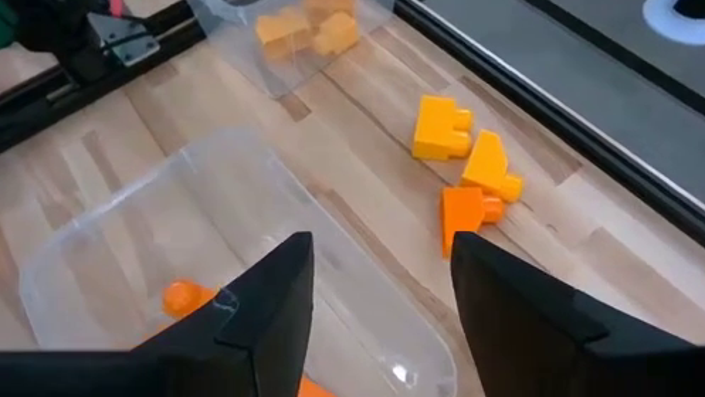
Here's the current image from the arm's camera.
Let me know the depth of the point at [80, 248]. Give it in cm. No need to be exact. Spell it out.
forty-eight centimetres
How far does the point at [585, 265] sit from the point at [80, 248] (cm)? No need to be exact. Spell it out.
fifty centimetres
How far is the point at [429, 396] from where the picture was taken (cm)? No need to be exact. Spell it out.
thirty-nine centimetres
